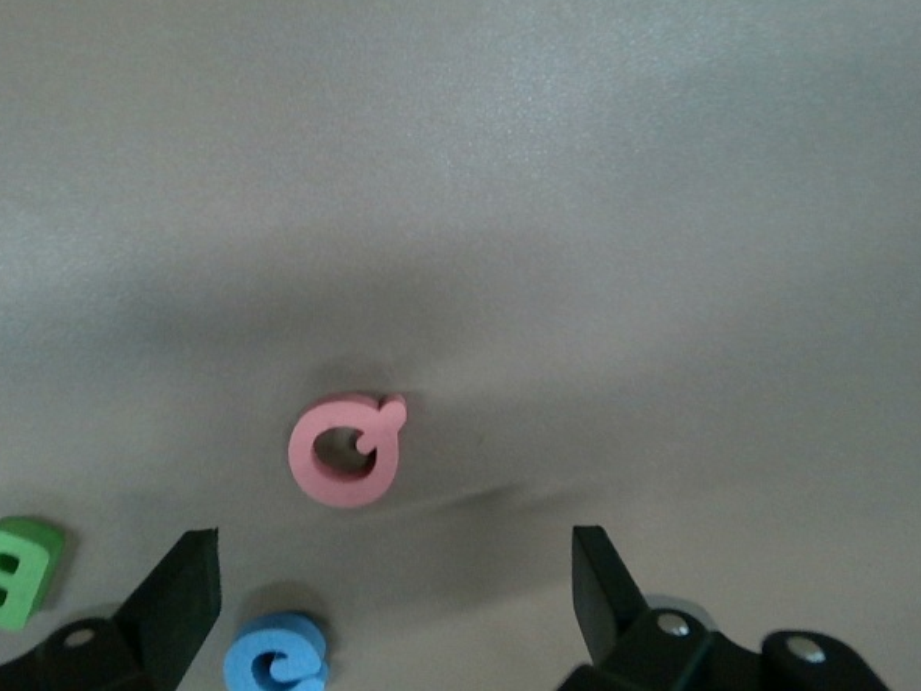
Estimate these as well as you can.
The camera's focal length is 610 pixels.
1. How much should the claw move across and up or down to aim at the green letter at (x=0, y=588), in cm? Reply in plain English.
Needs 12.3 centimetres left and 2.6 centimetres down to point at the green letter at (x=0, y=588).
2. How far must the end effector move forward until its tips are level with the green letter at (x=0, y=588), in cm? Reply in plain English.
It's 1.9 centimetres.
